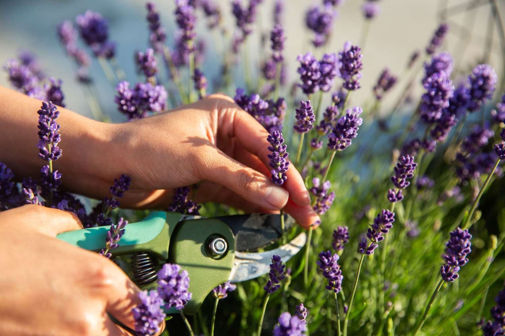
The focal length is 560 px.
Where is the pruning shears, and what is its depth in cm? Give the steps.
Pixel: (194, 247)
Edge pixels: (56, 237), (303, 245)
Size in pixels = sqrt((303 - 56)^2 + (245 - 237)^2) = 247 px
Real size: about 15.4 cm
Distance = focal length * real size / size in pixels = 560 * 15.4 / 247 = 34.9 cm
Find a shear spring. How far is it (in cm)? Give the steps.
Pixel: (143, 268)
Edge pixels: (139, 252), (147, 284)
Size in pixels = sqrt((147 - 139)^2 + (284 - 252)^2) = 33 px
Real size: about 2.0 cm
Distance = focal length * real size / size in pixels = 560 * 2.0 / 33 = 33.9 cm
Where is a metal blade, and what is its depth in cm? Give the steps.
Pixel: (256, 229)
Edge pixels: (232, 231), (292, 224)
Size in pixels = sqrt((292 - 232)^2 + (231 - 224)^2) = 60 px
Real size: about 4.1 cm
Distance = focal length * real size / size in pixels = 560 * 4.1 / 60 = 38.3 cm
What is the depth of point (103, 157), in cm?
37.4
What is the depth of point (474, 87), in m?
0.397
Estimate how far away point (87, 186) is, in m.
0.397
